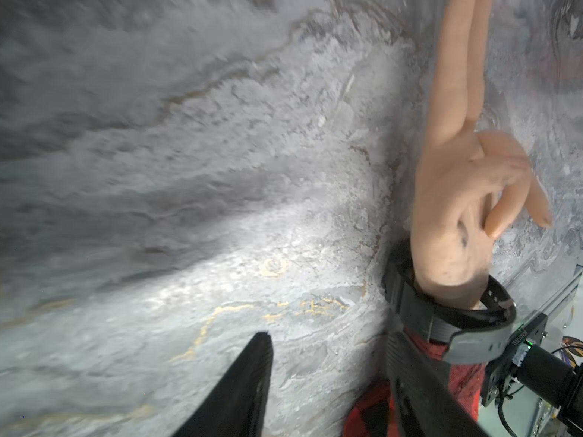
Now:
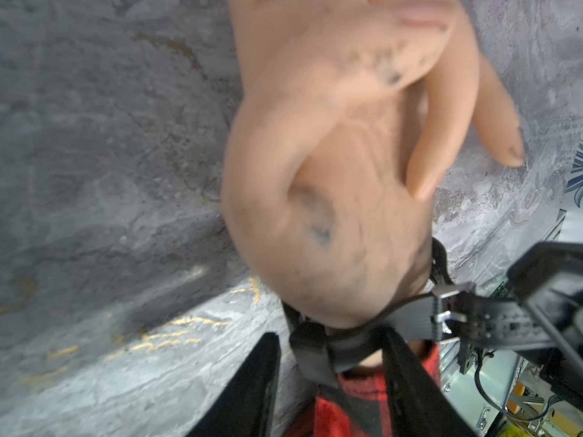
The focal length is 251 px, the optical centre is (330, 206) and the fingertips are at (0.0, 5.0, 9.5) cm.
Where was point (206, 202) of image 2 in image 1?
[354, 230]
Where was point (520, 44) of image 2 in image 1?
[540, 134]
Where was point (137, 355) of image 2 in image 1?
[306, 316]
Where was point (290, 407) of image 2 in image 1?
[364, 384]
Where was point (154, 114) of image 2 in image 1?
[347, 182]
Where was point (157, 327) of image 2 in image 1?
[318, 300]
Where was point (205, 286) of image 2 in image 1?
[343, 280]
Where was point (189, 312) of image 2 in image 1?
[332, 295]
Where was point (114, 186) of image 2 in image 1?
[324, 217]
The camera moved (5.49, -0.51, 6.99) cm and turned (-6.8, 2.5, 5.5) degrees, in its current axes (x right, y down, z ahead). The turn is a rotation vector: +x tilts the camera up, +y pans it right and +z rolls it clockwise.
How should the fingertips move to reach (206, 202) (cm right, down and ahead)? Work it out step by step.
Same point in image 1: (354, 230)
Lens distortion: small
Corrected for the turn = (354, 230) rotated by (6.8, -2.5, -5.5) degrees = (344, 198)
Parallax in x = 344 - 206 = 138 px
Pixels from centre = 344 - 330 = 14 px
Depth = (focal length * move right - pixels from centre * move ahead) / parallax = (251 * 5.49 - 14 * 6.99) / 138 = (1377.99 - 97.86) / 138 = 1280.13 / 138 = 9.3 cm
Right of the camera = (x - centre x) * depth / focal length = (206 - 330) * 9.3 / 251 = -4.6 cm
Down from the camera = (y - centre y) * depth / focal length = (202 - 206) * 9.3 / 251 = -0.1 cm
Offset = (right, down, depth) - fingertips = (-4.6, -0.1, 9.3) - (0.0, 5.0, 9.5) = (-4.6, -5.1, -0.2) cm
Would the fingertips close on that exact spot? no
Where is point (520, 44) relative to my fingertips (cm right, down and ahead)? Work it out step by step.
Same point in image 1: (540, 134)
Lens distortion: small, but non-square pixels can throw off triangulation
Depth ≈ 20.2 cm
Right of the camera ≈ 15.3 cm
Down from the camera ≈ -12.3 cm
Offset = (right, down, depth) - fingertips = (15.3, -12.3, 20.2) - (0.0, 5.0, 9.5) = (15.3, -17.3, 10.7) cm
Would the fingertips close on that exact spot? no
